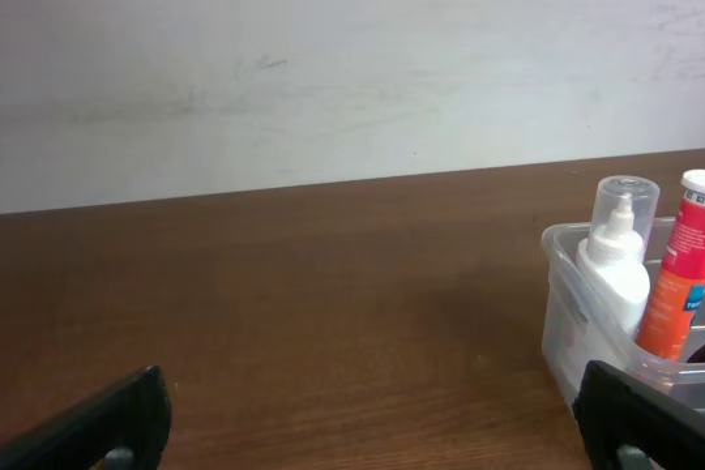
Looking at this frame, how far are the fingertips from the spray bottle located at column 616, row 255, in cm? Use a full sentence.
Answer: The gap between the jaw tips and the spray bottle located at column 616, row 255 is about 20.4 centimeters.
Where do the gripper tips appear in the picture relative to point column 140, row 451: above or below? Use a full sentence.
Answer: In the picture, the gripper tips are above point column 140, row 451.
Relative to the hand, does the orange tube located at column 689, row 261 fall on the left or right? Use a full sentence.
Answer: With respect to the fingers, the orange tube located at column 689, row 261 is located on the right.
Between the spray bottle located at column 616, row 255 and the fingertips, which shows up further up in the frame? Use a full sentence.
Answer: The spray bottle located at column 616, row 255 is further up in the frame.
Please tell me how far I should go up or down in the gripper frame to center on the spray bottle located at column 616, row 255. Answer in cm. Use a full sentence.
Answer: The TCP, moving up or down in the end effector's frame to center on the spray bottle located at column 616, row 255, needs to go 4.5 centimeters down.
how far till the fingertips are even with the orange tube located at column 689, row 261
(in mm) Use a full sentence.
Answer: The gripper's remaining advance to be level with the orange tube located at column 689, row 261 is 160 millimeters.
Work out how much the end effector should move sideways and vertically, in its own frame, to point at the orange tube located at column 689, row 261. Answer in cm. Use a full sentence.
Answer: The in-plane displacement from the gripper axis to the orange tube located at column 689, row 261 amounts to 19.7 centimeters right and 5.9 centimeters down.
